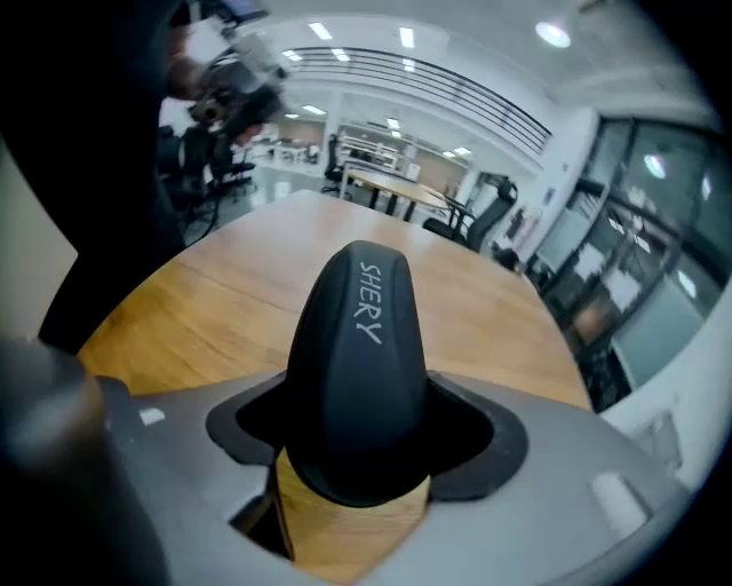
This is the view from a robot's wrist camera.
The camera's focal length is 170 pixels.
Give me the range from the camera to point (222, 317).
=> The depth of point (222, 317) is 162mm.
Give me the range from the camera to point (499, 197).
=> The depth of point (499, 197) is 1213mm.
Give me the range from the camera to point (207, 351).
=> The depth of point (207, 351) is 131mm.
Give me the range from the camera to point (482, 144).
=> The depth of point (482, 144) is 2917mm.
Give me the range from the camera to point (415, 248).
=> The depth of point (415, 248) is 429mm.
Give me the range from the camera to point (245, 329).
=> The depth of point (245, 329) is 164mm.
